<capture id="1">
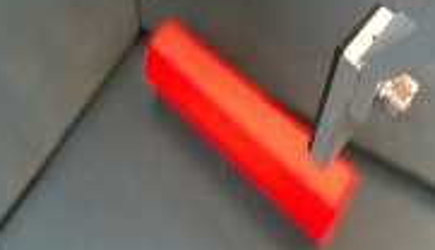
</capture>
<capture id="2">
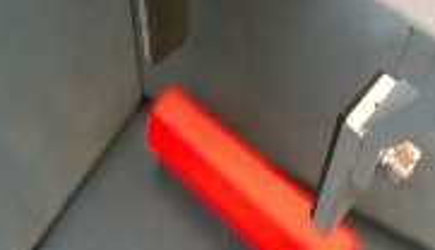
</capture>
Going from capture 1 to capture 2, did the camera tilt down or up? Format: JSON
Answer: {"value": "up"}
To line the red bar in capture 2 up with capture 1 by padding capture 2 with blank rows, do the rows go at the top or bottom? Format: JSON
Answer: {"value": "bottom"}
